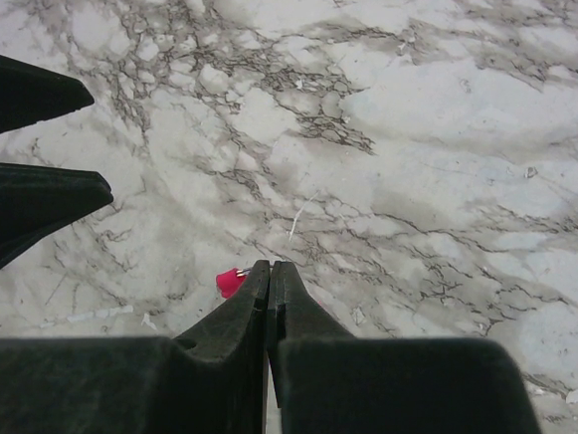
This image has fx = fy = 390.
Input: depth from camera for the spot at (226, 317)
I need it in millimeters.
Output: 92 mm
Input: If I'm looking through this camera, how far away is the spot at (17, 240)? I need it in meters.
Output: 0.14 m
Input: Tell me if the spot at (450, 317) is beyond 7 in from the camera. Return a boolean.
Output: True
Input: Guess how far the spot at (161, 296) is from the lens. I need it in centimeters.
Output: 30 cm
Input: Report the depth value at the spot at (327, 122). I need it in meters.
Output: 0.31 m
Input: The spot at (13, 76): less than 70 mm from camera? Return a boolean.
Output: False
